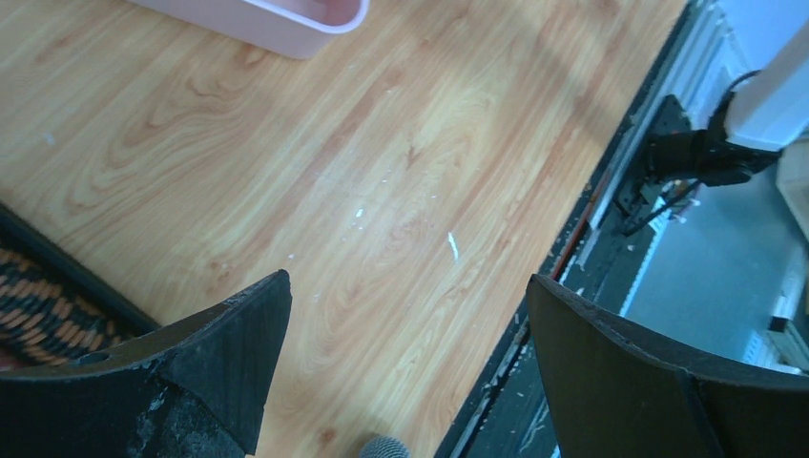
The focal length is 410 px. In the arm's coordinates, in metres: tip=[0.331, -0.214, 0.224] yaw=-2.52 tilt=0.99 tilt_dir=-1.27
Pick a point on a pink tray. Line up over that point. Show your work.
Pink tray: pixel (290, 28)
Spot straight below the gripper: (294, 257)
Offset right in the image ≈ -0.019 m
Offset up in the image ≈ 0.157 m
Image right, in the arm's axes = (cos(yaw), sin(yaw)) = (cos(-2.52), sin(-2.52)) = (-0.813, -0.582)
Image up, in the arm's axes = (-sin(yaw), cos(yaw)) = (0.582, -0.813)
Move = offset right × image right + offset up × image up = -0.019 × (-0.813, -0.582) + 0.157 × (0.582, -0.813) = (0.107, -0.117) m
Target = tip + move = (0.331, -0.214) + (0.107, -0.117) = (0.438, -0.331) m
Distance to move = √(0.107² + (-0.117)²) = 0.159 m
Already lined up (within 0.02 m)? 0.159 ≥ 0.02, so no
